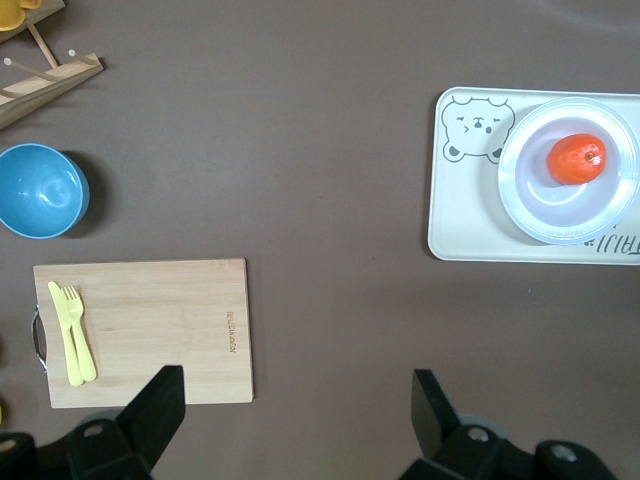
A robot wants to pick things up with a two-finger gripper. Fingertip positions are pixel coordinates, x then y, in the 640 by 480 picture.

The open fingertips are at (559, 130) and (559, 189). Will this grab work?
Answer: No

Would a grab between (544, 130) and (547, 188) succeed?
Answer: No

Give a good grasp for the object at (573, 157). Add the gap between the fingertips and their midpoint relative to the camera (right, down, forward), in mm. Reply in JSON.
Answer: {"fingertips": [[566, 185], [584, 130]], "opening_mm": 84, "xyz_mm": [376, -128, 573]}

